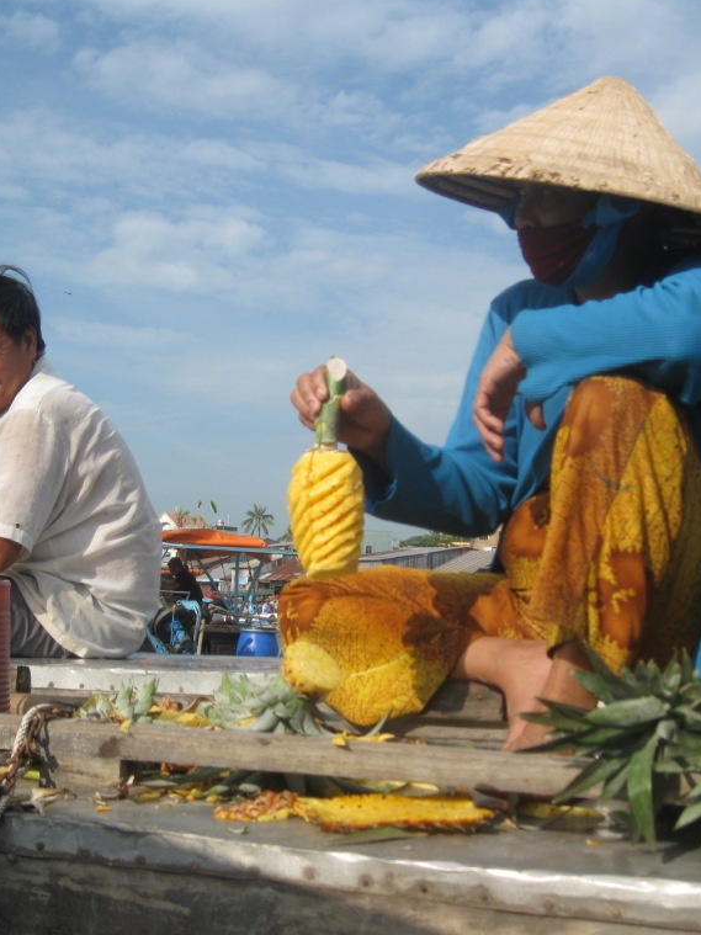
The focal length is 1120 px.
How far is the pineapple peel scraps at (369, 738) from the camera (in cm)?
192.4
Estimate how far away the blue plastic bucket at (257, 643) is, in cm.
999.2
